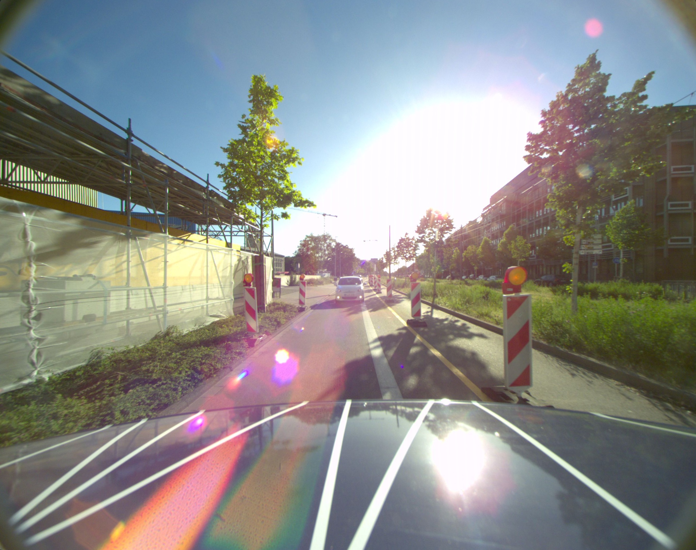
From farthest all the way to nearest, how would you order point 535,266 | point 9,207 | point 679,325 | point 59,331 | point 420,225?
1. point 535,266
2. point 420,225
3. point 9,207
4. point 679,325
5. point 59,331

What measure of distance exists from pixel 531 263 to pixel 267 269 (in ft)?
195

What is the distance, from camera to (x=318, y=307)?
12.7 meters

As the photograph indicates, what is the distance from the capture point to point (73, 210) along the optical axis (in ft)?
18.1

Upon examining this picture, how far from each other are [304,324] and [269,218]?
3.78 meters

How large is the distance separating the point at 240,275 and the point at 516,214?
228ft

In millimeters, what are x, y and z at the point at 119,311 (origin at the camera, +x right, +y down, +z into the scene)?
(-3646, 531, 3885)

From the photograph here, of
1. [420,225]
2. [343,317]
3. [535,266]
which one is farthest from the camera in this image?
[535,266]

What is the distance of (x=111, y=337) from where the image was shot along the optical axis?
3.79m

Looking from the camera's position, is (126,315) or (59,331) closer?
(59,331)

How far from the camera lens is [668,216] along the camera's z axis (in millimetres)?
29154

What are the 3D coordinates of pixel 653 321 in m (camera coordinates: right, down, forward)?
(5.16, 0.74, 4.15)

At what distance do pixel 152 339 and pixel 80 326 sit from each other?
4.33 feet

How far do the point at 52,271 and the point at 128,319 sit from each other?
2.65 m

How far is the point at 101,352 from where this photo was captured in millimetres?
3688

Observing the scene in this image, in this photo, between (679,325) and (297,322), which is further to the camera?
(297,322)

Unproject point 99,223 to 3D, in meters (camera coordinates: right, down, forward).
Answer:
(-6.17, -1.35, 6.03)

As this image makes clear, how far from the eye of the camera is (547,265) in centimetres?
4847

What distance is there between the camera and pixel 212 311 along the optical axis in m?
6.41

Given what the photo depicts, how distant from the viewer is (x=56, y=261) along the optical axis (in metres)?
5.18

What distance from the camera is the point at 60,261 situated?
5.26m

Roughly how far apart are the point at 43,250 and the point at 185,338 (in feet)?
10.8

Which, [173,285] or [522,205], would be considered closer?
[173,285]
